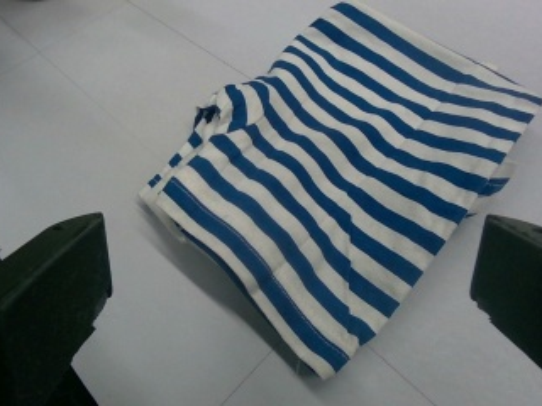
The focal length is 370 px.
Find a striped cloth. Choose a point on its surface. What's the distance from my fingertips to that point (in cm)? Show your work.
Where the fingertips would meet: pixel (284, 224), depth ≈ 11.2 cm
Striped cloth: pixel (324, 181), depth ≈ 20.4 cm
Ahead = object depth − fingertip depth = 20.4 − 11.2 = 9.2 cm
Right of the fingertips ≈ 2.9 cm
Down from the fingertips ≈ -1.8 cm
Distance = √(ahead² + right² + down²) = √(9.2² + 2.9² + (-1.8)²) = 9.8 cm
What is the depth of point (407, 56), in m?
0.245
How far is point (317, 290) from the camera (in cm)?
17.7
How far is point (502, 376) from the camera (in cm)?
16.6
